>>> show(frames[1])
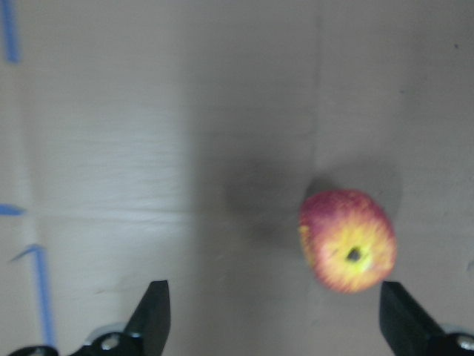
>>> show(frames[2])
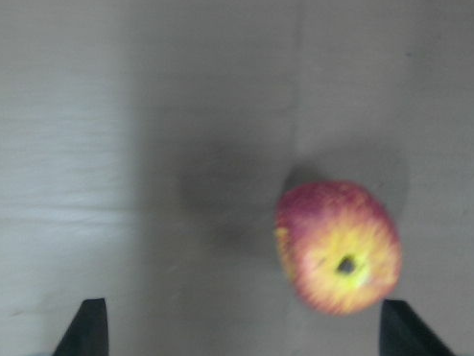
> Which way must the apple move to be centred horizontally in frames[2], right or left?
left
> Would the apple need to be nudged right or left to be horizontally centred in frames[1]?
left
